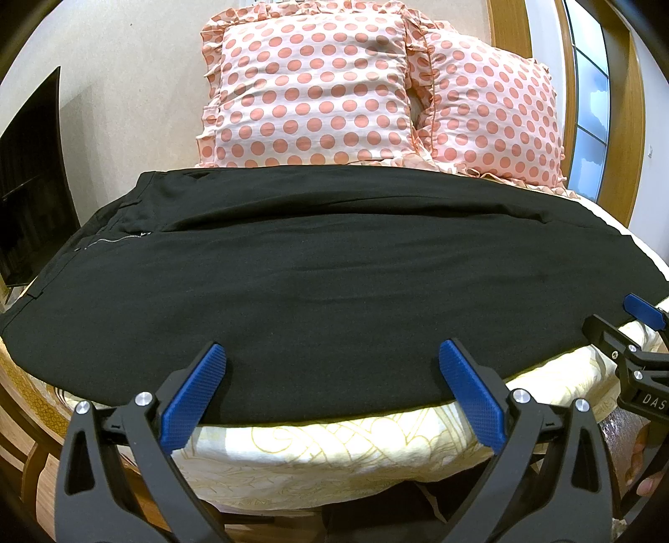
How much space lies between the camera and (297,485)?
3.34 inches

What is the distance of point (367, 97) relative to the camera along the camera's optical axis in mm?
406

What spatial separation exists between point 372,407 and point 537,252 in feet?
0.708

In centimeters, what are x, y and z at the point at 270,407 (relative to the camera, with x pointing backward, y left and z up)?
(-9.0, 2.5, -5.4)

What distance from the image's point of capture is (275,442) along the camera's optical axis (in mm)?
82

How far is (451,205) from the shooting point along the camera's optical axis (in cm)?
24.1

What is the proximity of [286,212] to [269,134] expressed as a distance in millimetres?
279

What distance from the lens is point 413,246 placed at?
0.190 m

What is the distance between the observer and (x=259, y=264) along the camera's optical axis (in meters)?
0.170

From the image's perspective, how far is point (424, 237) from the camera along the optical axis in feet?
0.662

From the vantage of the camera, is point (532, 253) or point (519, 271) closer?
point (519, 271)

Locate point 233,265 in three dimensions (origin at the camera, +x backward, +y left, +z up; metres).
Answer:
(-0.171, 0.070, 0.006)

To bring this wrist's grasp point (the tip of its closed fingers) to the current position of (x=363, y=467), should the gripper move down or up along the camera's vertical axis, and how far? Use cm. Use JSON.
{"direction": "down", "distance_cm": 4.3}

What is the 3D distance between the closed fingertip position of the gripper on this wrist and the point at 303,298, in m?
0.029

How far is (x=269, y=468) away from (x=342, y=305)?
9.1 centimetres

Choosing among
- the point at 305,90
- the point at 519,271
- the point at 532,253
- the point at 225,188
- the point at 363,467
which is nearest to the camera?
the point at 363,467

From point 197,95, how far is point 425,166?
56.9cm

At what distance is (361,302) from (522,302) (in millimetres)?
110

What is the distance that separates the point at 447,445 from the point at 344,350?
64mm

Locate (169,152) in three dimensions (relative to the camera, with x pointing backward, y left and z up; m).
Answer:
(-0.529, 0.443, 0.326)

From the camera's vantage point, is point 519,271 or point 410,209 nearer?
point 519,271

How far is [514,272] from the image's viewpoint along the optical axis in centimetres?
16.0

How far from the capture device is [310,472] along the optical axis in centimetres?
8.0

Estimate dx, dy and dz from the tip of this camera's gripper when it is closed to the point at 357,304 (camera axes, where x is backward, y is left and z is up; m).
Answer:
(-0.008, -0.013, 0.018)

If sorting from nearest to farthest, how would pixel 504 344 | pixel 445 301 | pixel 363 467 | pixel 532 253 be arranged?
pixel 363 467 < pixel 504 344 < pixel 445 301 < pixel 532 253

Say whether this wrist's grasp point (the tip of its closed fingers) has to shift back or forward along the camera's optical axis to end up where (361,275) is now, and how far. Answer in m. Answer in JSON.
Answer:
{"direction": "forward", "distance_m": 0.029}

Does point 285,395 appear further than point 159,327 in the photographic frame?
No
